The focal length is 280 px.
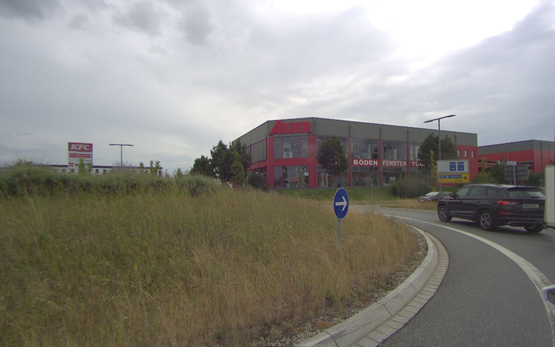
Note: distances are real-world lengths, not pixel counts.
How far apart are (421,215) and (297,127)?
32336 mm

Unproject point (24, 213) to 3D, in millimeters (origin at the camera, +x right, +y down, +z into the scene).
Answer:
(-5133, 737, 5725)

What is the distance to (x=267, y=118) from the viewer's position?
46.3m

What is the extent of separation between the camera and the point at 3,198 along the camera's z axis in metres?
6.87

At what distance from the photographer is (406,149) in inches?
2084

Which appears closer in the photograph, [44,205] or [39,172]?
[44,205]

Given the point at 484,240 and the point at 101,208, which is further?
the point at 484,240

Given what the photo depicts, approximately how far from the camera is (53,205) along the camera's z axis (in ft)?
20.2

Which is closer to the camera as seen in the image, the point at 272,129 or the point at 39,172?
the point at 39,172

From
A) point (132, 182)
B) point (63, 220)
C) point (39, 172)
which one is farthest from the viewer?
point (132, 182)

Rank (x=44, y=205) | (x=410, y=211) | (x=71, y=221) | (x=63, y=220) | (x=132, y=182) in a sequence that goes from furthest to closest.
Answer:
(x=410, y=211)
(x=132, y=182)
(x=44, y=205)
(x=63, y=220)
(x=71, y=221)

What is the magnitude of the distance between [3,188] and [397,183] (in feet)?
139

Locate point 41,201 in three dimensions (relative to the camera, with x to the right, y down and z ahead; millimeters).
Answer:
(-5228, 551, 6241)

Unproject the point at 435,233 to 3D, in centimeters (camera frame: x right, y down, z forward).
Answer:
(469, 167, 858)

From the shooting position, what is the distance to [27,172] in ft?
24.0

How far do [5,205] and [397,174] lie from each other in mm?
54044

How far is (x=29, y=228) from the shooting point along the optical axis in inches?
191

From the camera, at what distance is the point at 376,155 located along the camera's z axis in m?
50.4

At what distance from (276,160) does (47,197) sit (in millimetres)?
39076

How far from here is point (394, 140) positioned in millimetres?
64127

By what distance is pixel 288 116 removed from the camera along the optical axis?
149 ft

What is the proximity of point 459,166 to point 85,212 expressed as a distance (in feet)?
73.7

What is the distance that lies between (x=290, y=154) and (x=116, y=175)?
39082 mm
